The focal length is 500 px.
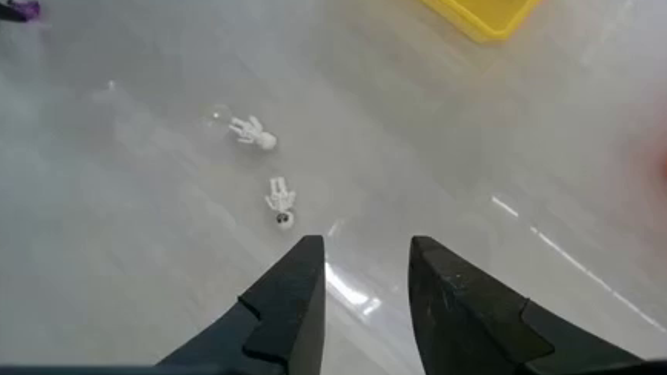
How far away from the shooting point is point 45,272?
1.223ft

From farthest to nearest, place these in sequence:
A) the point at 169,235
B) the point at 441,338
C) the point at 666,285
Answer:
the point at 169,235, the point at 666,285, the point at 441,338

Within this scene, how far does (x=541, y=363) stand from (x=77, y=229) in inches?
14.92

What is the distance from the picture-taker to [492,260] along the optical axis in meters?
0.327

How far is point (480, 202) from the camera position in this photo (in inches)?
13.01

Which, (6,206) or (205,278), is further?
(6,206)

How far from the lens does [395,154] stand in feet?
1.116

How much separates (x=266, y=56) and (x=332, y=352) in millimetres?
212

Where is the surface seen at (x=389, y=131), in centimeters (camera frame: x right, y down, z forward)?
(3.8, -3.8, 34.2)

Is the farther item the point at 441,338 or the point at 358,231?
the point at 358,231

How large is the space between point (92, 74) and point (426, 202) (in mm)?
267

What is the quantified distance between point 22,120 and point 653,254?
459mm

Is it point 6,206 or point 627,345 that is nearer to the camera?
point 627,345

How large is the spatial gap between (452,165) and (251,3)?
18.5cm

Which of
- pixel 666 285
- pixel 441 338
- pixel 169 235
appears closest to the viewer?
pixel 441 338

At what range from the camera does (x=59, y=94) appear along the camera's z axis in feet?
1.248

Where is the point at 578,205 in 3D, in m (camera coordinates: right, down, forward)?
(0.158, 0.011, 0.322)

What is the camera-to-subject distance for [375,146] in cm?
34.2

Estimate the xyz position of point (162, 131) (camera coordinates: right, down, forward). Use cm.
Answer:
(-12.6, -4.1, 36.6)

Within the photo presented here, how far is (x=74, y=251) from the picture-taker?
0.370m

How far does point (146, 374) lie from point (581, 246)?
0.334m

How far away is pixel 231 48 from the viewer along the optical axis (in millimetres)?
362

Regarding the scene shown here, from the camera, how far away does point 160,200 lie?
0.363 metres
